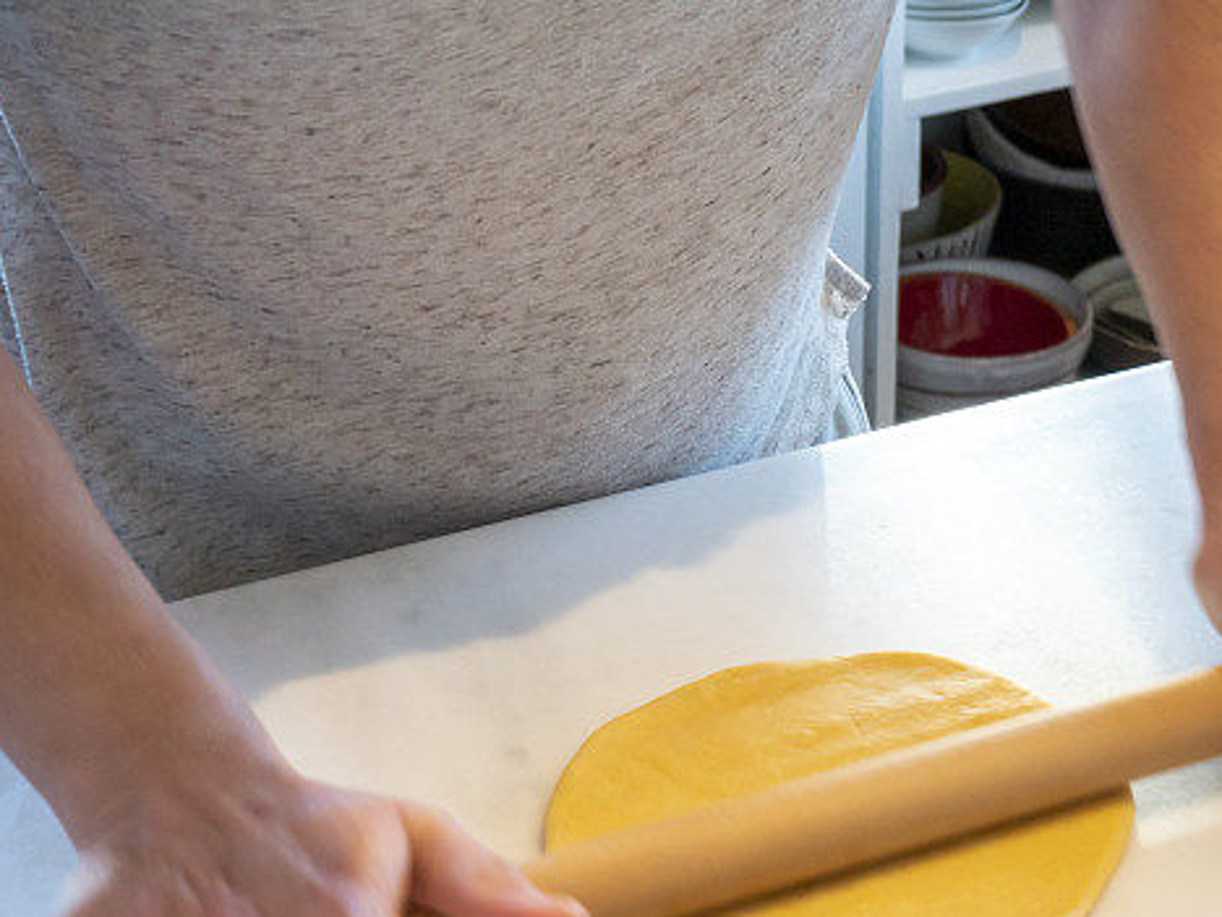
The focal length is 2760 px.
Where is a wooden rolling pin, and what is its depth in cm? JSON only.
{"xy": [792, 839], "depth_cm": 90.2}
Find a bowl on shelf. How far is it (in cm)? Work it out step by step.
Location: (985, 330)
Edge pixels: (896, 333), (1090, 325)
Apparent size = √((1090 − 896)² + (333 − 325)²) = 194 px
Physical size ≈ 12.1 cm
Distance = focal length × physical size ÷ apparent size = 2760 × 12.1 ÷ 194 = 172.1 cm
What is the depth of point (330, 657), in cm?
99.7
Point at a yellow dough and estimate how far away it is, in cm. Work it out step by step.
Location: (870, 910)
Edge pixels: (578, 753), (1079, 915)
Apparent size = √((1079 − 578)² + (915 − 753)²) = 527 px
Physical size ≈ 17.7 cm
Distance = focal length × physical size ÷ apparent size = 2760 × 17.7 ÷ 527 = 92.7 cm
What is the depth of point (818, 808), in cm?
90.5
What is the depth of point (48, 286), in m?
1.03
